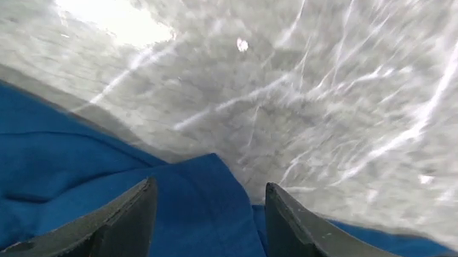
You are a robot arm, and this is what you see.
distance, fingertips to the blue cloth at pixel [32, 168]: 10.2 centimeters.
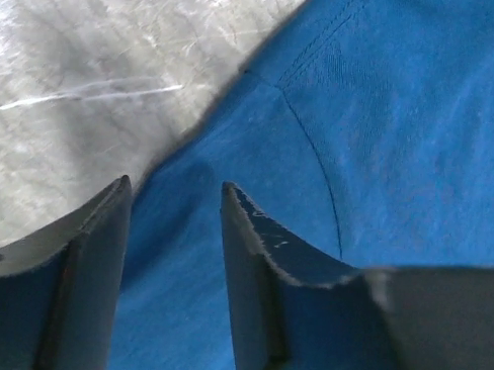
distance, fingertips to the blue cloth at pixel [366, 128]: 9.4 centimeters.
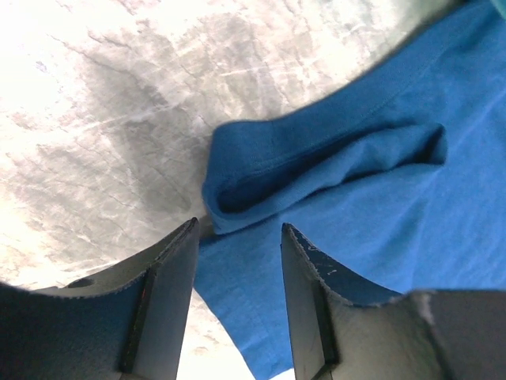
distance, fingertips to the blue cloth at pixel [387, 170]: 9.6 centimeters.
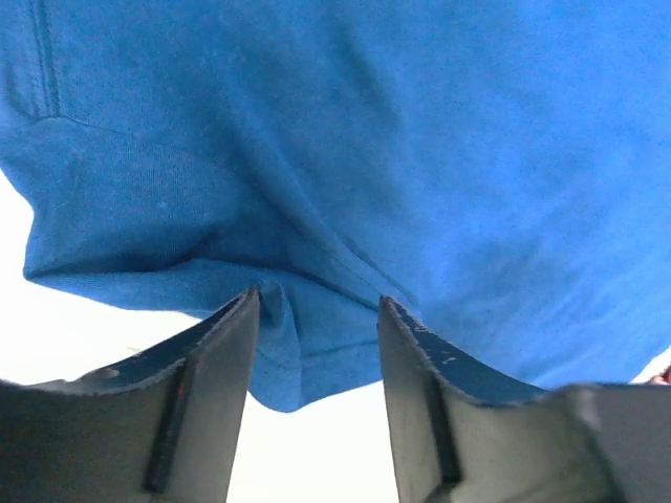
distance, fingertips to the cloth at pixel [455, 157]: 11.6 centimeters.
